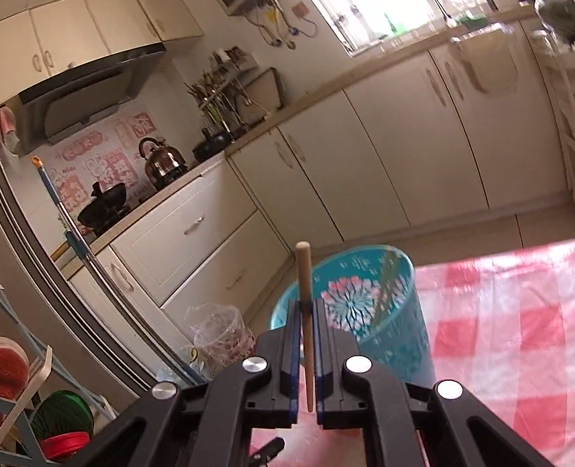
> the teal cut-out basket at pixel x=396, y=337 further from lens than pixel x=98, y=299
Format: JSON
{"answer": false}
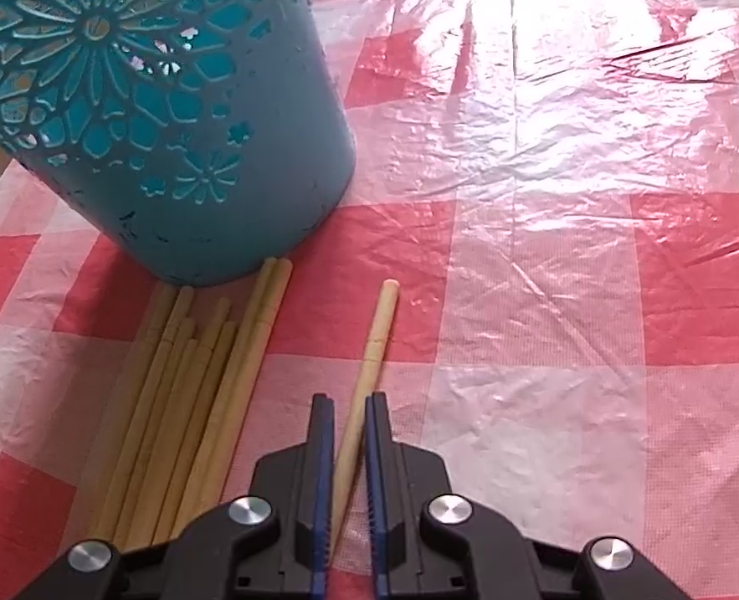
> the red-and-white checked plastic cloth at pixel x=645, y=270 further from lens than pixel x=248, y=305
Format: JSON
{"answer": false}
